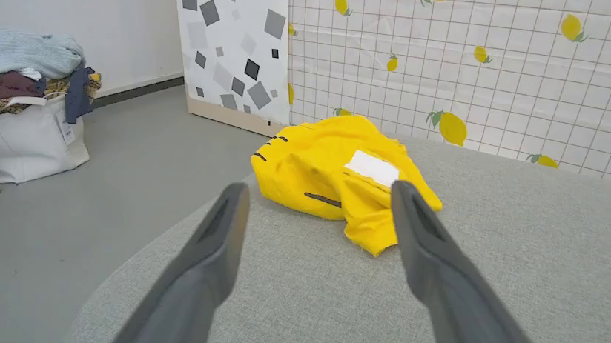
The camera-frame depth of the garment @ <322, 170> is 355 millimetres.
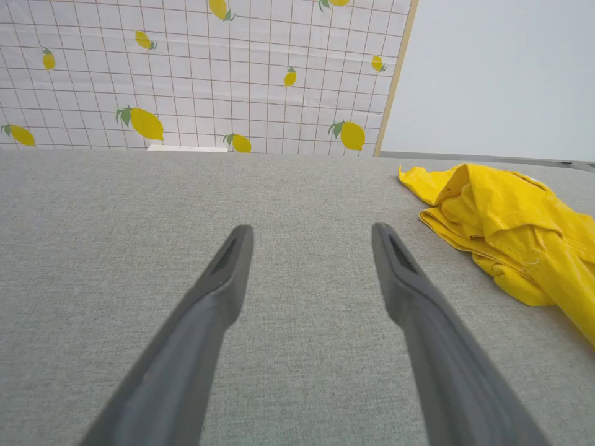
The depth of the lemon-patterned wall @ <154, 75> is 761 millimetres.
